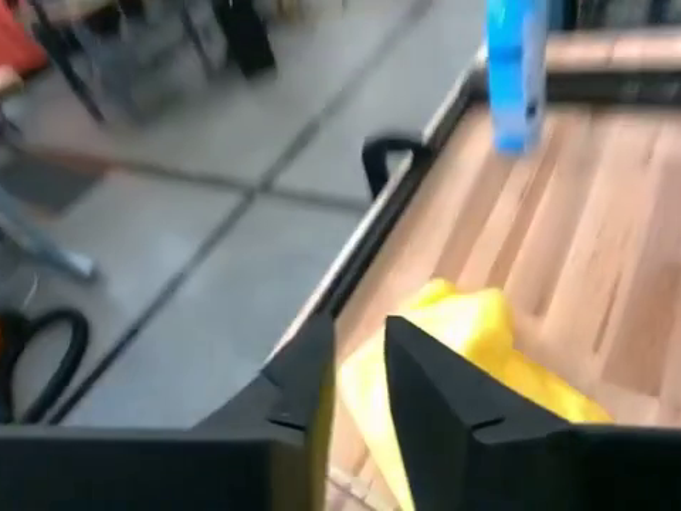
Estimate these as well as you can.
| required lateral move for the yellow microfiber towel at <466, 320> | right |
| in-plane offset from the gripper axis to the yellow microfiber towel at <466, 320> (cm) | right by 10.2; down by 11.2 |
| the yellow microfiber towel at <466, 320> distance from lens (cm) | 36.0 |
